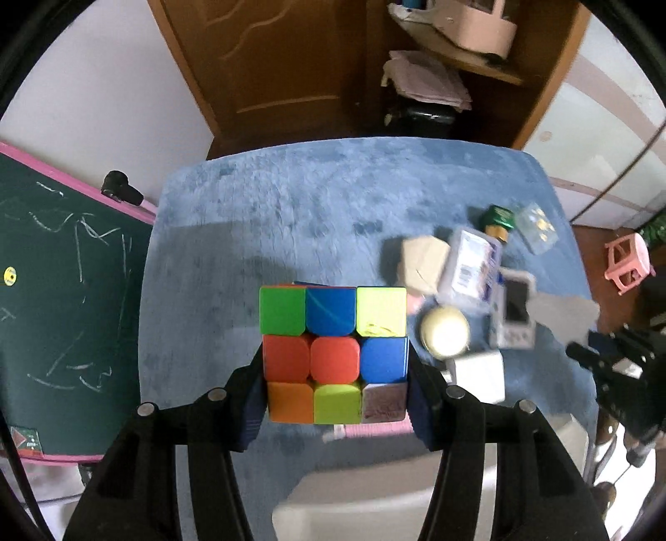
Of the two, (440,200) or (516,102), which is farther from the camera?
(516,102)

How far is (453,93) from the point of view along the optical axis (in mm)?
642

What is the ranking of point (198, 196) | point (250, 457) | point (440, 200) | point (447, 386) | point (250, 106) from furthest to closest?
point (250, 106) > point (198, 196) > point (440, 200) > point (250, 457) > point (447, 386)

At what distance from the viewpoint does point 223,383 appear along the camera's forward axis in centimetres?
24.4

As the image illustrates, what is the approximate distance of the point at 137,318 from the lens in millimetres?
384

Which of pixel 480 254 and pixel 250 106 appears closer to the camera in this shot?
pixel 480 254

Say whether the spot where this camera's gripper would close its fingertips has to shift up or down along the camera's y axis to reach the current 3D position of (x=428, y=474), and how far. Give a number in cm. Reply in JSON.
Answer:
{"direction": "down", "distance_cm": 13.1}

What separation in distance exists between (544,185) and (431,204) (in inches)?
9.34

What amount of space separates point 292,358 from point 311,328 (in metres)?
0.013

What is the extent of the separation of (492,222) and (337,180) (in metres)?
0.198

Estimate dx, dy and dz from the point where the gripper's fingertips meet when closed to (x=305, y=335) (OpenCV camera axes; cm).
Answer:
(-0.9, -1.5, -4.4)

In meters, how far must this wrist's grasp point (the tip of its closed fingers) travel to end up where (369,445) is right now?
0.163

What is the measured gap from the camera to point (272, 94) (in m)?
0.980

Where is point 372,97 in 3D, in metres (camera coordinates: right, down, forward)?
(0.183, -0.862, 0.985)

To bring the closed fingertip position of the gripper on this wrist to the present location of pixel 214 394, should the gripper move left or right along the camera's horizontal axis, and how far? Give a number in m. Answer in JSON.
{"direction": "left", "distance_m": 0.039}

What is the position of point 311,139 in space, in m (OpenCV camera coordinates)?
(-0.116, -0.725, 1.193)

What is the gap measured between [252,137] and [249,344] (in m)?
1.349

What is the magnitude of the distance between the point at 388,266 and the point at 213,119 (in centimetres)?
133.5

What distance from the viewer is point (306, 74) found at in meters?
0.887

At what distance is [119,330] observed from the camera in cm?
33.8

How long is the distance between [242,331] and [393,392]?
0.214m

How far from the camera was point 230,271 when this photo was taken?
28.2 cm

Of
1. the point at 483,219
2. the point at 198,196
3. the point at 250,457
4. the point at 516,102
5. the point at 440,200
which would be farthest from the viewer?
the point at 516,102

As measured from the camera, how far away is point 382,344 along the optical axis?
8.5 centimetres

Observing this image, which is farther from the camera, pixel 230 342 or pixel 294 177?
pixel 294 177

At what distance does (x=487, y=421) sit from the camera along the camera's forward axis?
6.1cm

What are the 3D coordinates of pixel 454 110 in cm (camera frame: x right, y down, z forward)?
(43.4, -60.5, 69.7)
